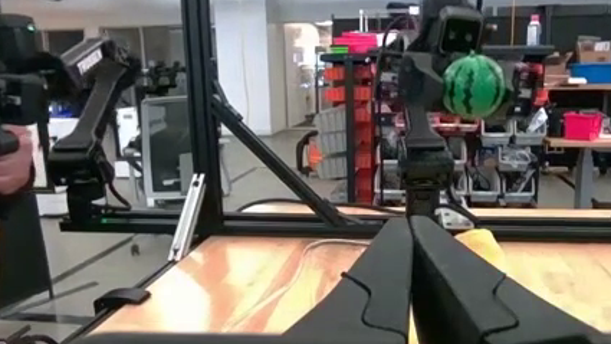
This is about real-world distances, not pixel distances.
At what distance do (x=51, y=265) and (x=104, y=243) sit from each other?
387mm

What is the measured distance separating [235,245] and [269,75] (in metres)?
4.311

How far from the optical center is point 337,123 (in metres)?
2.745

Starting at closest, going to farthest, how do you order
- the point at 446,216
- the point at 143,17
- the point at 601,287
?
1. the point at 601,287
2. the point at 446,216
3. the point at 143,17

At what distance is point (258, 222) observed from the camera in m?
0.832

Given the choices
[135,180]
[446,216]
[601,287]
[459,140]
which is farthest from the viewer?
[135,180]

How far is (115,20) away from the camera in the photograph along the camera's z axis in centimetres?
487.4

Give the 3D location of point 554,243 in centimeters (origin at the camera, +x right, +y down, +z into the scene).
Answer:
(38.1, 11.1, 67.5)

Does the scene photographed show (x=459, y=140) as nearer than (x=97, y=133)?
No

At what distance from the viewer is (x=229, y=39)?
4.918 meters

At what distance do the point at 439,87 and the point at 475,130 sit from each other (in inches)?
72.84

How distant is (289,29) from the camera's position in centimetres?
486.7

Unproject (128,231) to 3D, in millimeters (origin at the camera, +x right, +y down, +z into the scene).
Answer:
(-304, 102, 853)

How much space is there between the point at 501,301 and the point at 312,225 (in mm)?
724

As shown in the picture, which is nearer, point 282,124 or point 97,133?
point 97,133

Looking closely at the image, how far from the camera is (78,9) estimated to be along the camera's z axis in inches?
192.97

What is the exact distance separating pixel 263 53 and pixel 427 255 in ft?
16.376

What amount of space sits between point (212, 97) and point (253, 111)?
425.1 cm

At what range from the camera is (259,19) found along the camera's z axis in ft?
15.950

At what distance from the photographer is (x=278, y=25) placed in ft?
15.946

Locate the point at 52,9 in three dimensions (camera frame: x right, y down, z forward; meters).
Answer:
(-2.525, -1.639, 4.927)

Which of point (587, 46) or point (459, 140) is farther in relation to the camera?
point (587, 46)

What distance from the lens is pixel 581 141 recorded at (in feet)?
6.781
